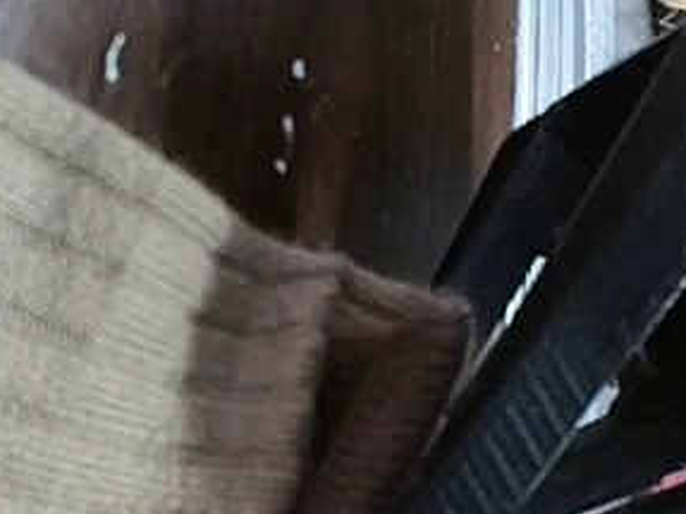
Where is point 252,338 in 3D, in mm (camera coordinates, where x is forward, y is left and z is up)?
(88, 10, -9)

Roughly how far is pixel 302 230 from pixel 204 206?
24mm

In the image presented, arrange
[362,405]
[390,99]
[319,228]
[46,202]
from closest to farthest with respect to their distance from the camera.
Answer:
[46,202], [362,405], [319,228], [390,99]

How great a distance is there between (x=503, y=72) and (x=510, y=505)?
0.451 ft

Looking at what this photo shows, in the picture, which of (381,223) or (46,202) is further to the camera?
(381,223)

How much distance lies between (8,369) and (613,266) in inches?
2.17

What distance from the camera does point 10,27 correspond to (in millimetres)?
63

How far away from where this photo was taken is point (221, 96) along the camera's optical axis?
0.300 feet

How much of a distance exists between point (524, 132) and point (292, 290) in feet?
0.175

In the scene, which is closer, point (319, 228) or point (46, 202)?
point (46, 202)

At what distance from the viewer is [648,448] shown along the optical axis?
11.7 centimetres

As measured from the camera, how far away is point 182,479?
7.6 centimetres

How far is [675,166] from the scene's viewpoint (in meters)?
0.073

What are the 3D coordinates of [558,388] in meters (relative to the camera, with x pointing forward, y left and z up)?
(0.075, -0.021, -0.012)

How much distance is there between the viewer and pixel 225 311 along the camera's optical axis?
0.086 m

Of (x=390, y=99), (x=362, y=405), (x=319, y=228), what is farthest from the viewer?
(x=390, y=99)

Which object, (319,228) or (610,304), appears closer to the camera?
(610,304)

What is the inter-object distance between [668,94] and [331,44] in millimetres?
53

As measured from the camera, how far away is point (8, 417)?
2.34 inches

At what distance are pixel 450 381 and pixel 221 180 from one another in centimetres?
3.5

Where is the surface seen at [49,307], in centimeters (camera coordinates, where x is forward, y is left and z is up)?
(6.5, 2.5, -0.4)

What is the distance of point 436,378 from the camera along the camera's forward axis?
8.9cm

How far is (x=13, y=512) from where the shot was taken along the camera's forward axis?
2.32 inches
